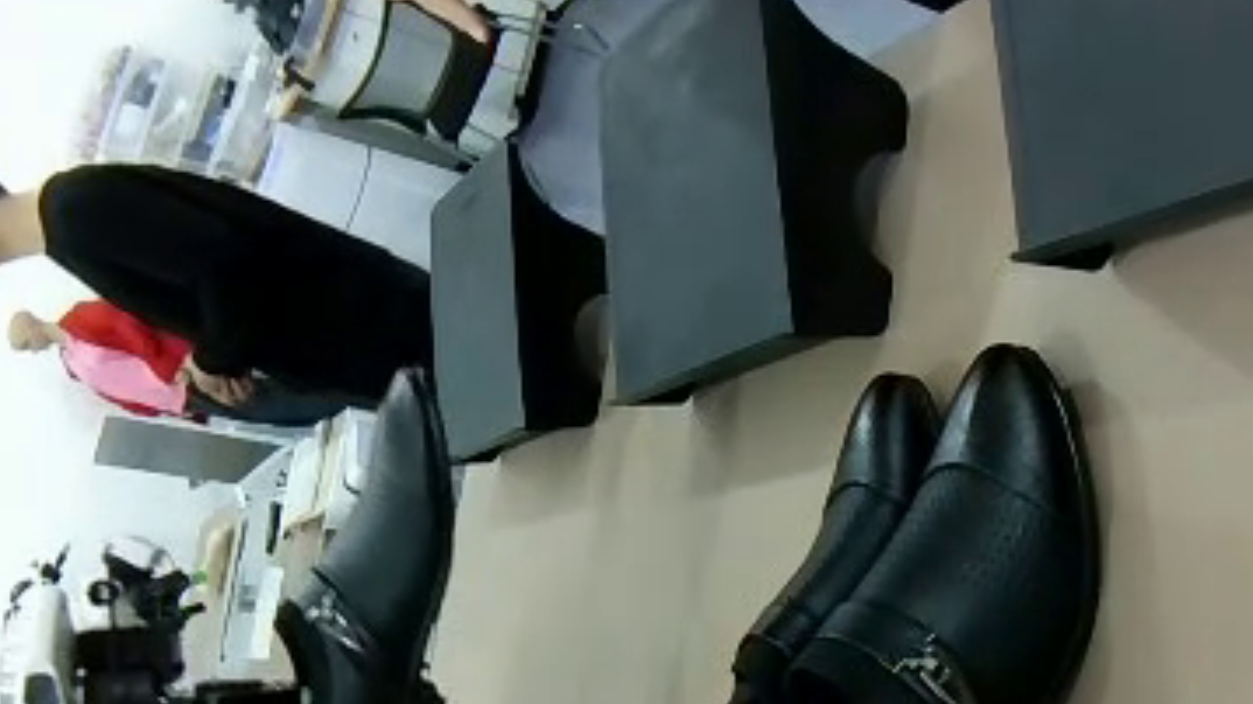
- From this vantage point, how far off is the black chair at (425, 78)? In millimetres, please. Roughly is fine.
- 4206 mm
